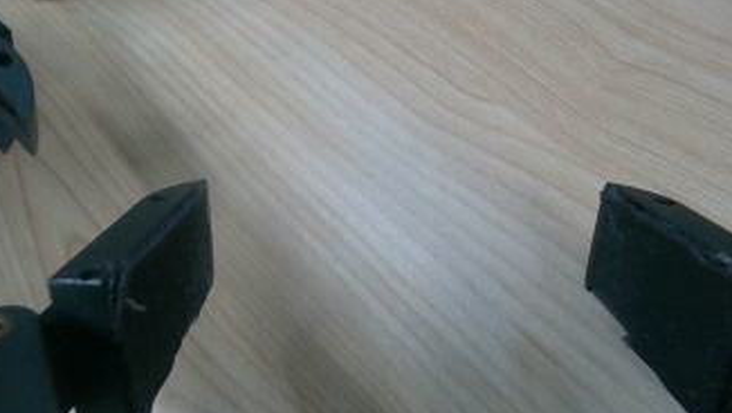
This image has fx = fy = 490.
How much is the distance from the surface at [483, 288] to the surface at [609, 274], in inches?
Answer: That's roughly 1.8 inches.
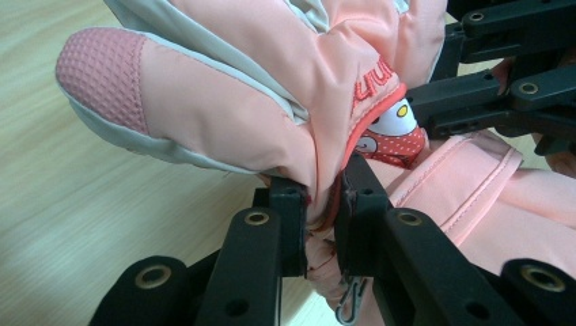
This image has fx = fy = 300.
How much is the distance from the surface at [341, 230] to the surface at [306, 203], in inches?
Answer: That's roughly 0.5 inches.
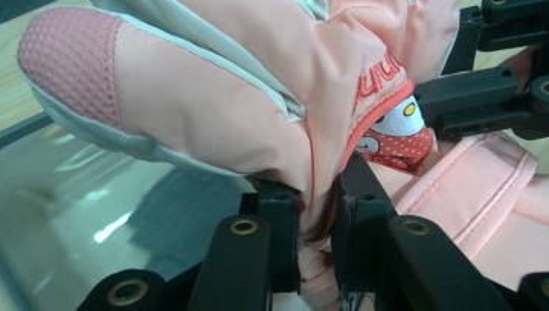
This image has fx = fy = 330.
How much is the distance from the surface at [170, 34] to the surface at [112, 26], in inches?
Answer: That's roughly 0.5 inches.
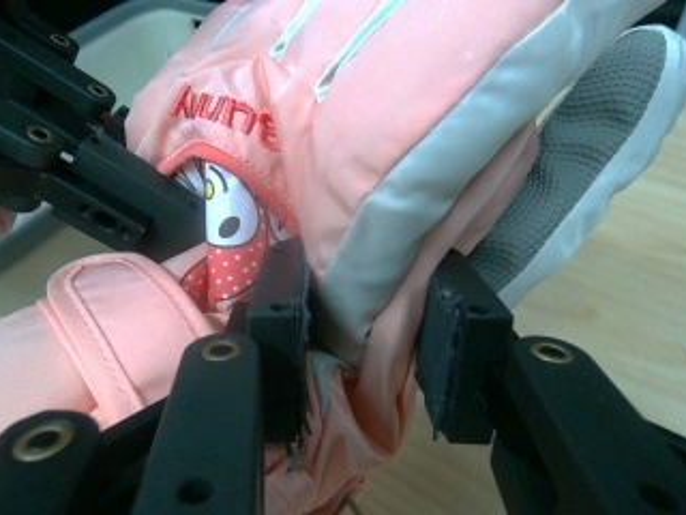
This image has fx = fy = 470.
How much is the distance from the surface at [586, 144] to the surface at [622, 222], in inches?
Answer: That's roughly 7.6 inches.
